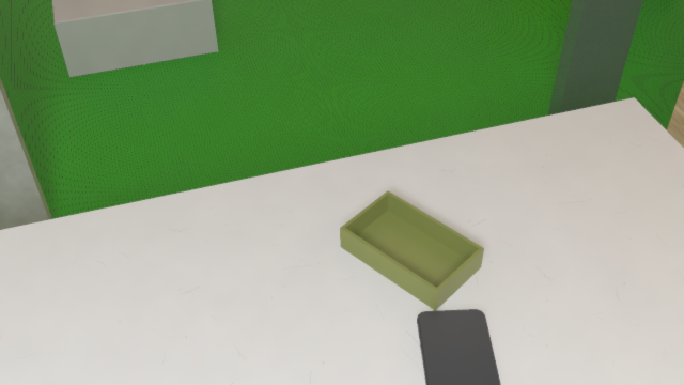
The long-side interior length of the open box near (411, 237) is 13 cm.
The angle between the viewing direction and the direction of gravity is 47°.
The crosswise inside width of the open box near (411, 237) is 8 cm.
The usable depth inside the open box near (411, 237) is 3 cm.
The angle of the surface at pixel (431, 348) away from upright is 90°.
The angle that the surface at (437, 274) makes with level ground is 0°.
